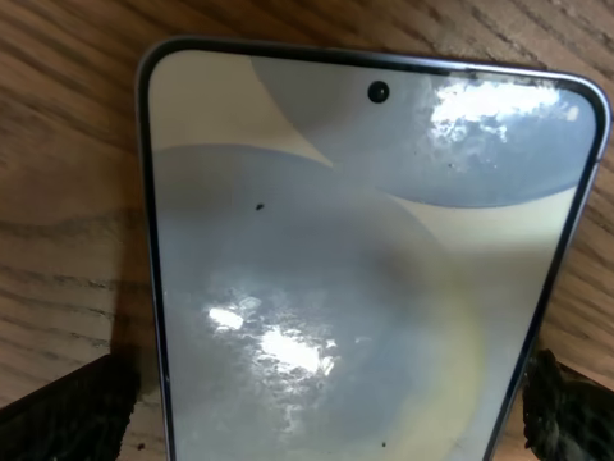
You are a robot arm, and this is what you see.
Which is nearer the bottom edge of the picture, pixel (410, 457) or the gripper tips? pixel (410, 457)
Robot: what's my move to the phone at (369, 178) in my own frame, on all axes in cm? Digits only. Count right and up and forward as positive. (0.7, 5.0, -0.5)
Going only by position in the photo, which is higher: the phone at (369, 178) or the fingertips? the phone at (369, 178)
